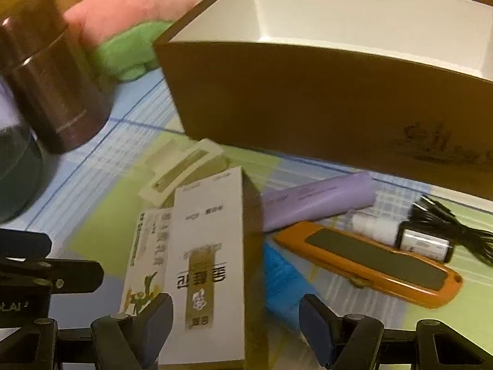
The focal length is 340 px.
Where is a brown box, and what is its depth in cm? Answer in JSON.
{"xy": [386, 73], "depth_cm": 20.9}
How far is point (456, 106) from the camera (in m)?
0.201
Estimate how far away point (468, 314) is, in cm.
20.5
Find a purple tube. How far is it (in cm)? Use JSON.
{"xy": [332, 196], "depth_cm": 26.4}
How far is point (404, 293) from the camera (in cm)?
21.6
